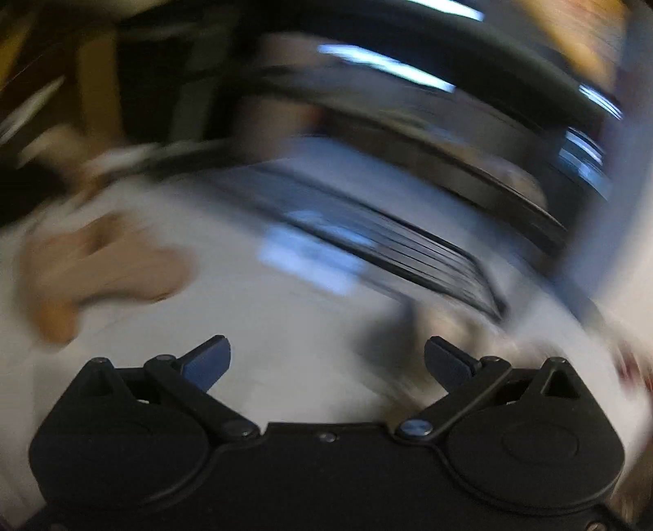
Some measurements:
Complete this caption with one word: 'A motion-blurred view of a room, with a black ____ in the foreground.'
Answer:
gripper
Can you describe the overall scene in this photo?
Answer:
A black two-jawed gripper fills the bottom of a tilted, motion-blurred indoor view. Beyond it is a pale, shiny floor with a tan item on the left and a dark frame with thin parallel bars near the middle. Dark furniture-like shapes and bright reflections appear towards the top.
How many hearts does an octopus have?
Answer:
Three
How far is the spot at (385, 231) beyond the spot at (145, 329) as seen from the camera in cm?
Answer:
54.1 cm
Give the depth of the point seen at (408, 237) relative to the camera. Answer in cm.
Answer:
83.4 cm
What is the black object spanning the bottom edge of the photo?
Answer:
A robot or hand-held gripper
